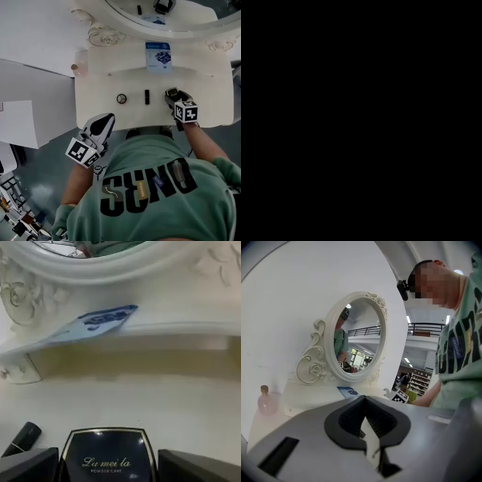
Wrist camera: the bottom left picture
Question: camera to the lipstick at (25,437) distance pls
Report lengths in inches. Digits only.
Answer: 5.6

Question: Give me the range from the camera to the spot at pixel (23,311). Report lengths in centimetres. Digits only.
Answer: 31.1

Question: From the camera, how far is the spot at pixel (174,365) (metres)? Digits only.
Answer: 0.235

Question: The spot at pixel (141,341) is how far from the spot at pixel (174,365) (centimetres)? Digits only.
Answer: 8.3

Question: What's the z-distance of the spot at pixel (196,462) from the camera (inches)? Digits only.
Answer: 2.8

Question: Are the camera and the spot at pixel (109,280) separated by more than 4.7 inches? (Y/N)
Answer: Y

